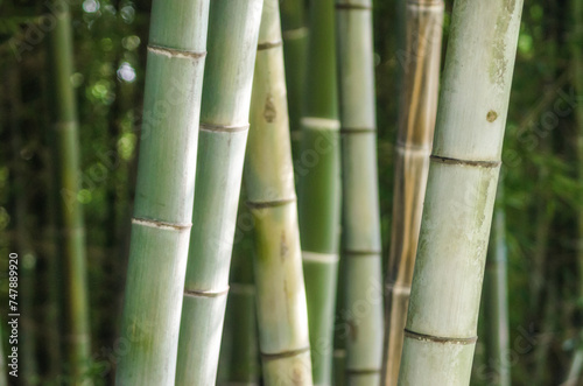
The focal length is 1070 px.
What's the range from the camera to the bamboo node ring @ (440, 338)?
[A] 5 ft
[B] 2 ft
A
